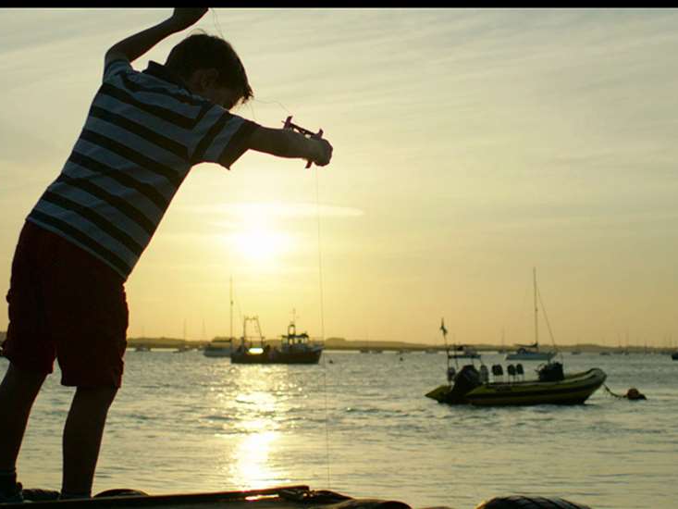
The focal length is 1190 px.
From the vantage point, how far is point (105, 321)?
141 inches

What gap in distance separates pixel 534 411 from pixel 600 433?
400 inches

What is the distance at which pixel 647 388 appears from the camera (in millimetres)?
73331

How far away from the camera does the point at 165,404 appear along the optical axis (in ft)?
157

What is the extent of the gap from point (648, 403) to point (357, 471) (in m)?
35.5

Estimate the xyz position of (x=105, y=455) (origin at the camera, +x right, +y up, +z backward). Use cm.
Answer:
(-451, -390, -2298)

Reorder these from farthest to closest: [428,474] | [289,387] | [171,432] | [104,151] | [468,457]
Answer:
[289,387]
[171,432]
[468,457]
[428,474]
[104,151]

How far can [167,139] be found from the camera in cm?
360

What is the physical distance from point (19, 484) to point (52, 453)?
751 inches

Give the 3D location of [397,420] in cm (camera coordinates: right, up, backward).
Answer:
(188, -536, -3862)

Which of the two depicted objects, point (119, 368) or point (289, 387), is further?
point (289, 387)

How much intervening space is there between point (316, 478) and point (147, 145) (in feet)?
55.3

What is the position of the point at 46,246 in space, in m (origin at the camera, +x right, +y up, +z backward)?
(-0.89, 0.02, -3.61)

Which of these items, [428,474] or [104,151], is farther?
[428,474]

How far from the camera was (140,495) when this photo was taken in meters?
3.84

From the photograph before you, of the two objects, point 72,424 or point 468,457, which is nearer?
point 72,424

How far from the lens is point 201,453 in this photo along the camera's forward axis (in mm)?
24493

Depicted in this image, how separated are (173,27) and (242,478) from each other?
15309 millimetres

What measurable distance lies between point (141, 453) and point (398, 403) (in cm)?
2991

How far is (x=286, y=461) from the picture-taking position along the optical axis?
22.7 metres

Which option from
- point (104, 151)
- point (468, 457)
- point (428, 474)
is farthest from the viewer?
point (468, 457)

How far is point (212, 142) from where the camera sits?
3.55m

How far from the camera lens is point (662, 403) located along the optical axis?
52.6 meters
